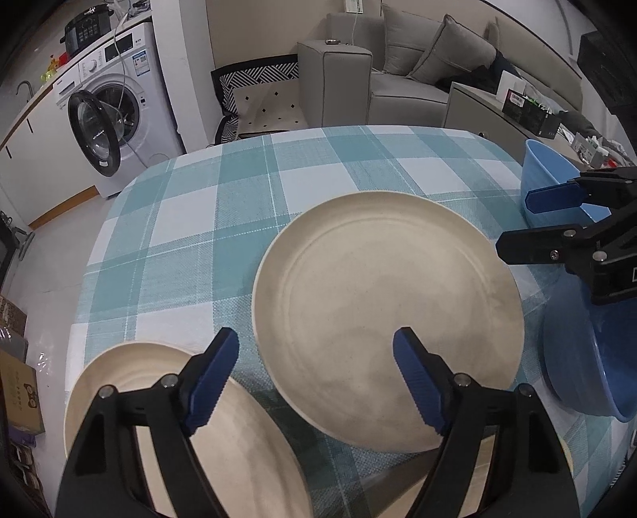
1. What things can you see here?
Cream plates, blue containers, a checked tablecloth, black and blue grippers, a washing machine, a sofa with cushions, a patterned chair and some boxes.
2. How far off is the surface at (251, 65) from whoever took this picture? Measure in millimeters.
1074 mm.
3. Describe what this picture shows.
Black gripper fingers with blue pads reach over a table with a teal-and-white checked cloth, cream plates and blue containers, in a room with a washing machine and a grey sofa behind.
4. Which is the closer of the two, the large cream plate seen at (386, 314) or the grey sofa seen at (398, 80)?
The large cream plate.
